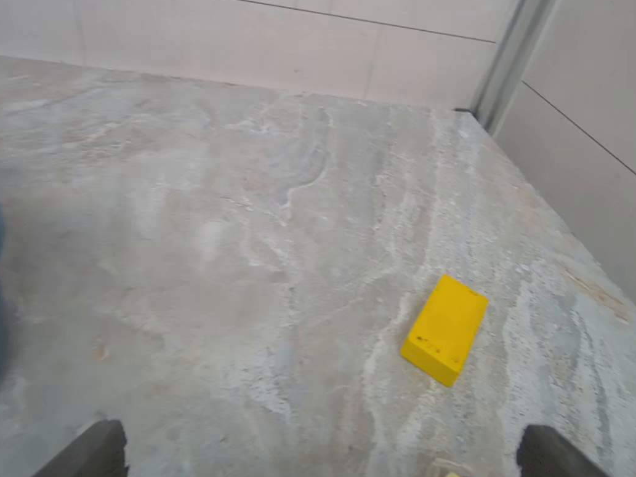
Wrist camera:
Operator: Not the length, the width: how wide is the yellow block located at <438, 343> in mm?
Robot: 31
